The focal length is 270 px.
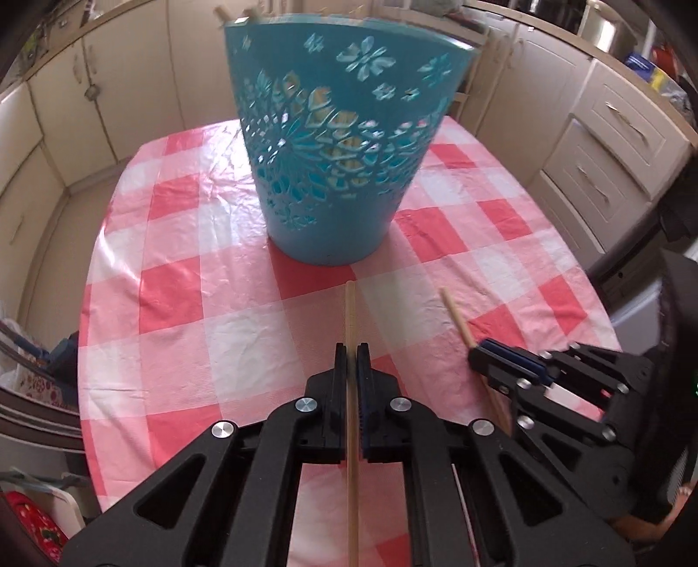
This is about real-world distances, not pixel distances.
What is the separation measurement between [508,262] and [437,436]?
21.2 centimetres

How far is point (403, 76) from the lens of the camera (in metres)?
0.07

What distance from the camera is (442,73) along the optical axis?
0.256 feet

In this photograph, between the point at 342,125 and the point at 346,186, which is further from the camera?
the point at 346,186

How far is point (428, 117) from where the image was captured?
3.95 inches

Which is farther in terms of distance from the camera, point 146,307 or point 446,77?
point 146,307

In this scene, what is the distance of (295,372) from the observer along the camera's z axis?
15.2 centimetres

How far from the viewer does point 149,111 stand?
2.195ft

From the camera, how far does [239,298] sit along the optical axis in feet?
0.57

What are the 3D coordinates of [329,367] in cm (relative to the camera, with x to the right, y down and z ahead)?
(-1.1, 5.1, 15.7)

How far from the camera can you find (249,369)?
149mm

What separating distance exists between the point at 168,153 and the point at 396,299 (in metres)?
0.31

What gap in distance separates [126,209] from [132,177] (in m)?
0.06

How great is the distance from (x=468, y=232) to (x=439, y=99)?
16.2cm

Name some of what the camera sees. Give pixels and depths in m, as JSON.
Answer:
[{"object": "chopstick", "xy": [350, 322], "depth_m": 0.168}, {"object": "basket", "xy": [336, 165], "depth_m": 0.113}]

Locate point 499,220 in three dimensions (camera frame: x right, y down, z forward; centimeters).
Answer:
(16.4, -6.8, 25.0)

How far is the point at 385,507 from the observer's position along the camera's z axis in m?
0.11

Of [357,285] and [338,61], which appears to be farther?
[357,285]
